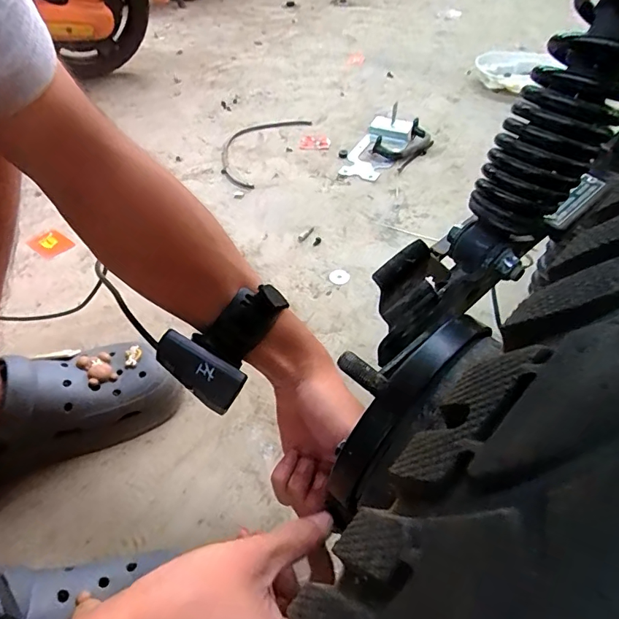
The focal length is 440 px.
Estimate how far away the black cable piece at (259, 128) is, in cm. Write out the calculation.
Edges: (300, 119), (238, 187)
Physical size ~ 20.2 cm
Size in the image = sqrt((300 - 238)**2 + (187 - 119)**2) = 92 px
Distance = focal length * physical size / size in the image = 440 * 20.2 / 92 = 96.6 cm
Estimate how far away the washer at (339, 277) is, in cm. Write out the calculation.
Edges: (328, 277), (350, 277)
Physical size ~ 3.3 cm
Size in the image = 350 - 328 = 22 px
Distance = focal length * physical size / size in the image = 440 * 3.3 / 22 = 66.0 cm
